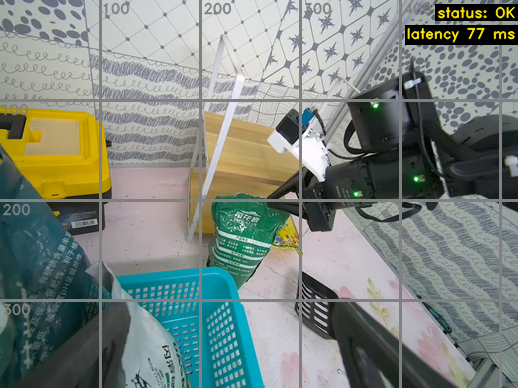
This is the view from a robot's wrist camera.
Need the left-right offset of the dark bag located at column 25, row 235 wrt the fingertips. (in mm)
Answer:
Left: 137 mm
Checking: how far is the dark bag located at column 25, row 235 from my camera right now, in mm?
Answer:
About 145 mm
